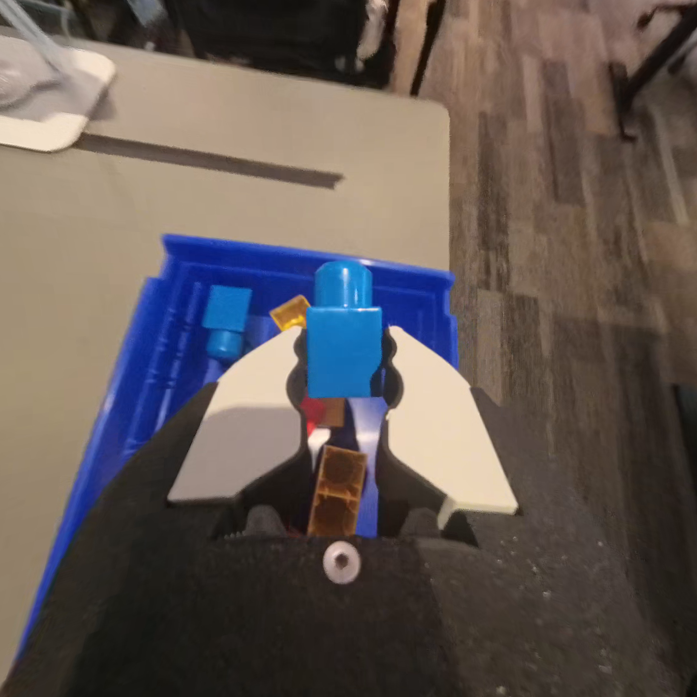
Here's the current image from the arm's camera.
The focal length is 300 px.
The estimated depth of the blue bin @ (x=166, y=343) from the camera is 22 centimeters.
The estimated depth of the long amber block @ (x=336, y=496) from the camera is 21 centimeters.
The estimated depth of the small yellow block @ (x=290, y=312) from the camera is 26 centimeters.
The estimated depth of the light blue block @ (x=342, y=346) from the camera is 13 centimeters.
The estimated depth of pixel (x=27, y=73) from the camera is 37 centimeters.
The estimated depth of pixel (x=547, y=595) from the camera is 5 centimeters.
